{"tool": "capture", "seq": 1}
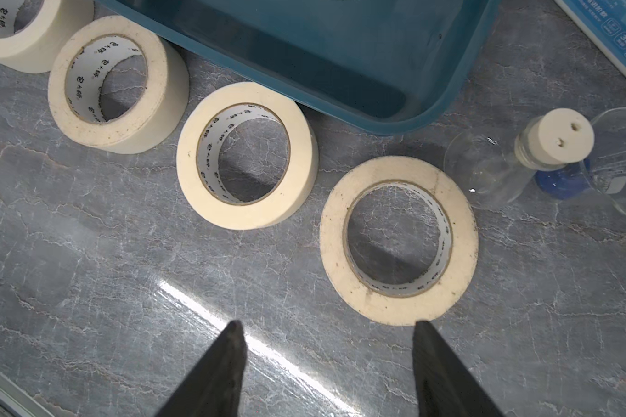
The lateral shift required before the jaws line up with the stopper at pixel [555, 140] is 112 millimeters to the right.
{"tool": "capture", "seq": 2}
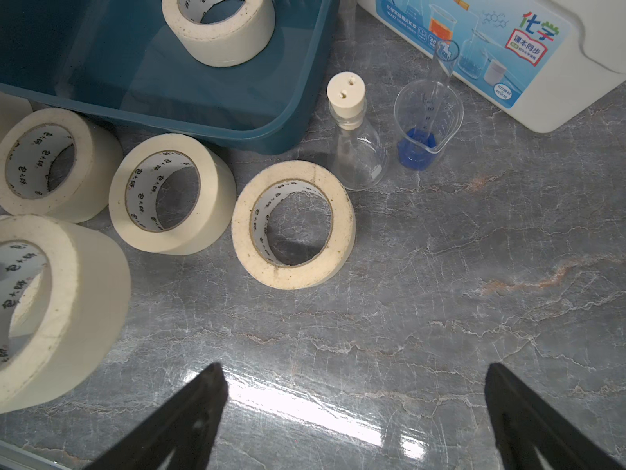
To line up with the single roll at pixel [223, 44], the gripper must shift left.
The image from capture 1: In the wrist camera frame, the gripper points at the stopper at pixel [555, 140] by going up.
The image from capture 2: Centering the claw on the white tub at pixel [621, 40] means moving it 168 millimeters to the right and 112 millimeters up.
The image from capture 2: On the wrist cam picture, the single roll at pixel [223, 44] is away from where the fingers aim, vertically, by 127 millimeters up.
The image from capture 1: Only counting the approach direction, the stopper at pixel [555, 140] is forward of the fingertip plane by 80 millimeters.
